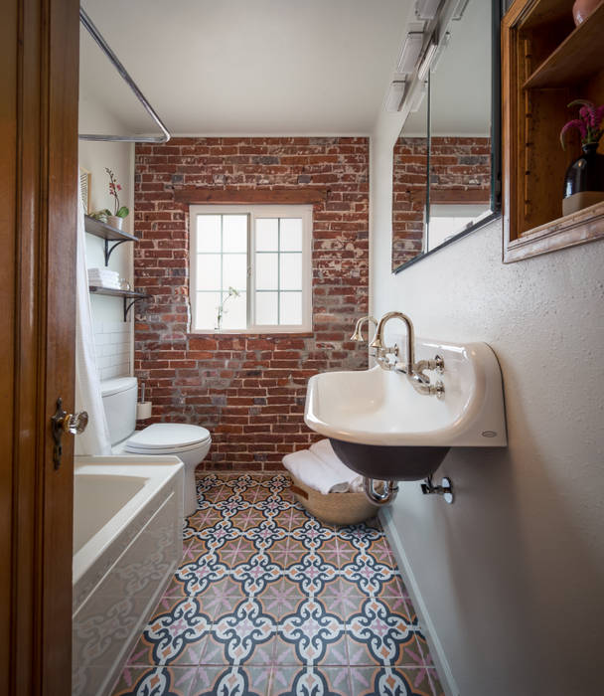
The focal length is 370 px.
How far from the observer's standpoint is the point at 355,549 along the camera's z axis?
1927 millimetres

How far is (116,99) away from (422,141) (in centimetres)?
203

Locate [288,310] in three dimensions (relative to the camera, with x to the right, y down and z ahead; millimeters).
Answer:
(-104, -290, 2871)

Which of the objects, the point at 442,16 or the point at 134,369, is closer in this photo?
the point at 442,16

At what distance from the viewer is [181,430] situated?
92.3 inches

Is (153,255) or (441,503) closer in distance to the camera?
(441,503)

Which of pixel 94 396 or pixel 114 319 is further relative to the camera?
pixel 114 319

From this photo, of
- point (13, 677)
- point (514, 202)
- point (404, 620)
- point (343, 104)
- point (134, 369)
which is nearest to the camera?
point (13, 677)

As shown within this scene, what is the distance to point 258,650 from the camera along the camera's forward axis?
4.44ft

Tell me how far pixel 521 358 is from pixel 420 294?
822 mm

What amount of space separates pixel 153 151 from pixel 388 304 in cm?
210

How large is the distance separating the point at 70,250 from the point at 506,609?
1.24 m

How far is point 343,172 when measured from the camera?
2775 mm

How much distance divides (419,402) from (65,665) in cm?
116

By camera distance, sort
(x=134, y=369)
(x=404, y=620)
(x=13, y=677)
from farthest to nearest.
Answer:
1. (x=134, y=369)
2. (x=404, y=620)
3. (x=13, y=677)

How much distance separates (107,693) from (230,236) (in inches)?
102

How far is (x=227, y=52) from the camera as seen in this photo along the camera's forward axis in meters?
1.92

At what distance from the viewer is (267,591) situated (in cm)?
164

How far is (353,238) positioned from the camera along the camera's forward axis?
279cm

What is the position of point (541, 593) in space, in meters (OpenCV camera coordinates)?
(0.46, 0.47, 0.71)

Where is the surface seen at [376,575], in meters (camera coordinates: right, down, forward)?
(0.35, 1.07, 1.74)

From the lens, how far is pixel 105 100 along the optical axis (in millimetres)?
2391

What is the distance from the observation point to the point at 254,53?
1.93m
